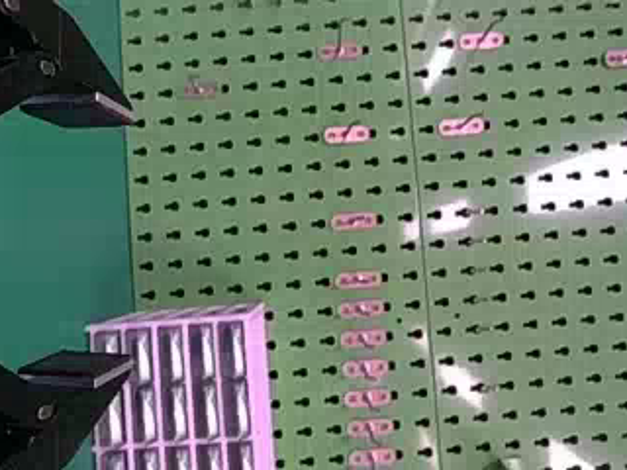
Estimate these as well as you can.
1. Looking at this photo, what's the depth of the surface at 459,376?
about 70.9 centimeters
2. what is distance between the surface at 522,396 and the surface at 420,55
about 61.0 centimeters
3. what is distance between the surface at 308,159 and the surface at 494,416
about 53.7 centimeters
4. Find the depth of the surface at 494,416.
about 70.5 centimeters
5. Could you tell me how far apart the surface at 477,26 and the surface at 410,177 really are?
about 29.3 centimeters
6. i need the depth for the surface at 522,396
about 70.6 centimeters
